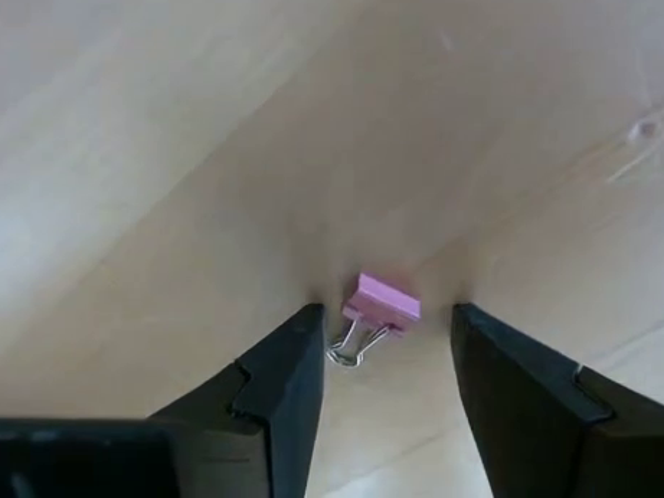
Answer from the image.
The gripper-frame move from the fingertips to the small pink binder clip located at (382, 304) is 0.1cm right, 0.7cm up and 0.3cm back.
